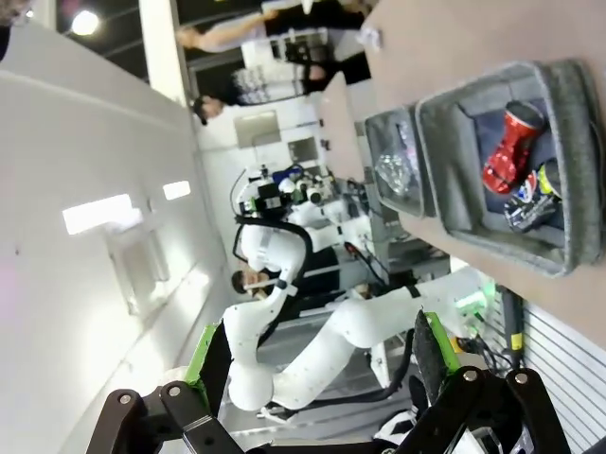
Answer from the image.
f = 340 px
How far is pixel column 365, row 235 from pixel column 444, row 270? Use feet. 2 ft
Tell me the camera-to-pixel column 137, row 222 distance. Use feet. 10 ft
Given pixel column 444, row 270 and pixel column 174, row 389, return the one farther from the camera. pixel column 444, row 270
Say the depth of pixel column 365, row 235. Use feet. 6 ft
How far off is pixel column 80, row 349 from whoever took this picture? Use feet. 6 ft
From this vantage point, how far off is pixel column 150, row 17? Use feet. 17 ft
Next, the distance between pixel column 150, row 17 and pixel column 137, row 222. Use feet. 15 ft
